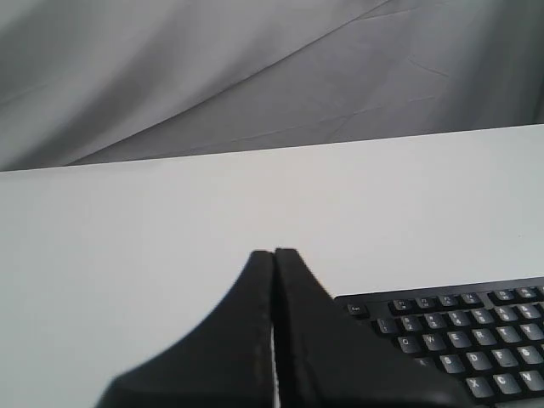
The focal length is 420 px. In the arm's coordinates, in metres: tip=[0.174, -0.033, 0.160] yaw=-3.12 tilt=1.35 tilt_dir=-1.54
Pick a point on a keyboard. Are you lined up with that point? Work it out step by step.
Keyboard: pixel (478, 333)
Where the gripper would land if it went straight down: below the image
Gap right in the image ≈ 0.150 m
Gap up in the image ≈ 0.121 m
Image right, in the arm's axes = (cos(yaw), sin(yaw)) = (cos(-3.12), sin(-3.12)) = (-1.000, -0.022)
Image up, in the arm's axes = (-sin(yaw), cos(yaw)) = (0.022, -1.000)
Move = gap right * image right + gap up * image up = 0.150 * (-1.000, -0.022) + 0.121 * (0.022, -1.000) = (-0.147, -0.124) m
Target = tip + move = (0.174, -0.033) + (-0.147, -0.124) = (0.027, -0.157) m
Length of the move = sqrt((-0.147)^2 + (-0.124)^2) = 0.192 m
Lined up (within 0.02 m)? 0.192 >= 0.02, so no
